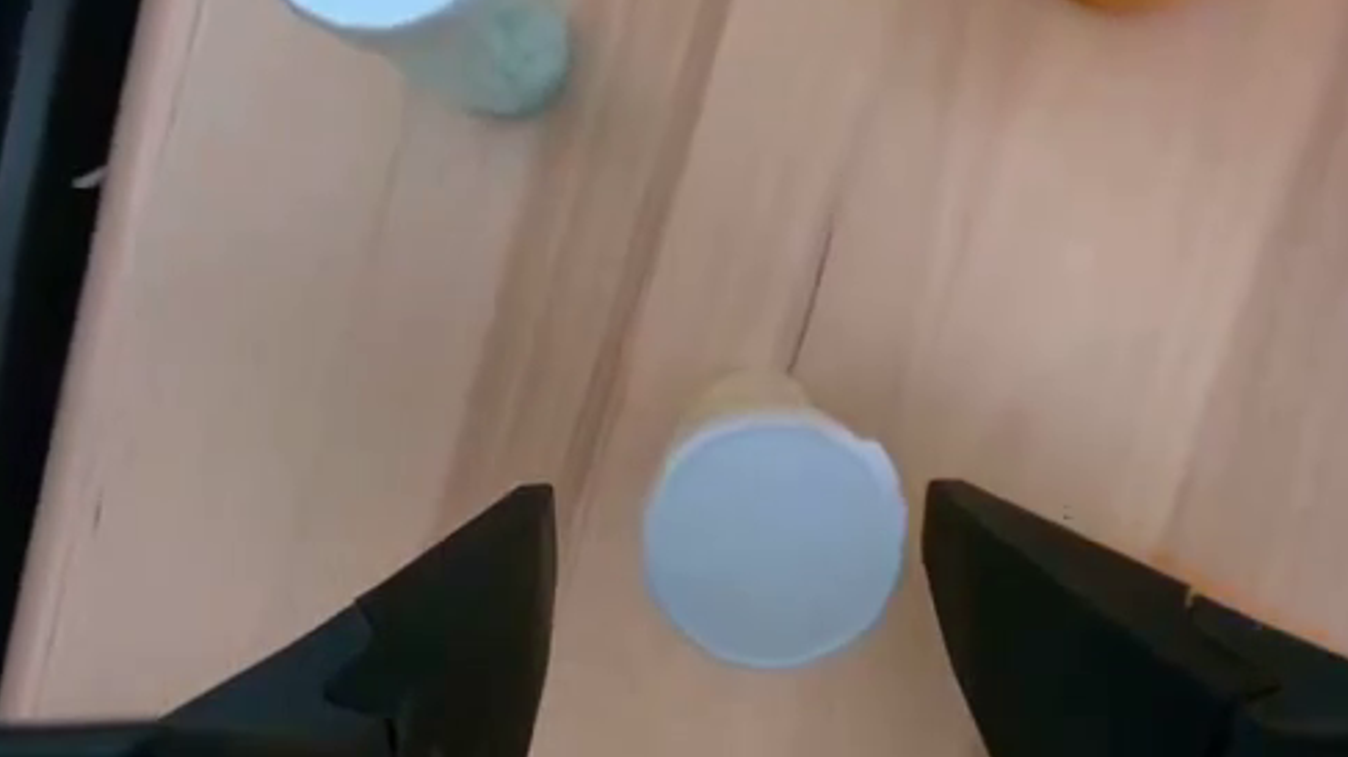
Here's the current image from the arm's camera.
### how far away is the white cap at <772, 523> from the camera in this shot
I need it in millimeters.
86 mm

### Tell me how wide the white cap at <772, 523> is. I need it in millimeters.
25 mm

